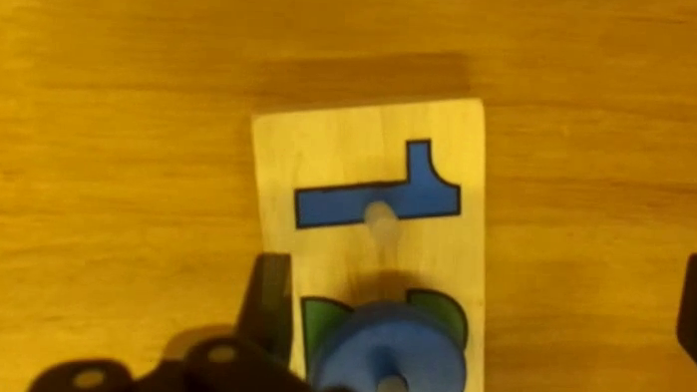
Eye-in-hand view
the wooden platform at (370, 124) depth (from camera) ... 17.0 centimetres
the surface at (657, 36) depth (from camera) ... 17.9 centimetres
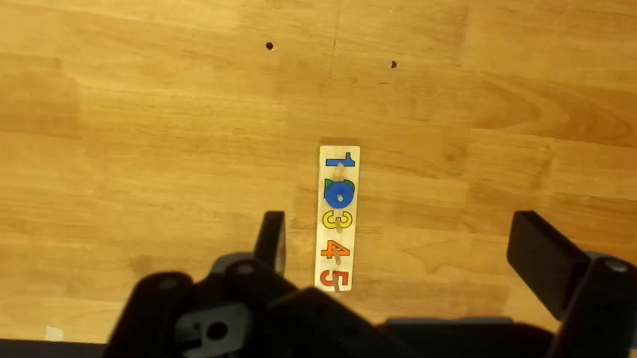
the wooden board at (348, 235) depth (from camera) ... 59.9 centimetres
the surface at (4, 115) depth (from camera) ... 53.0 centimetres
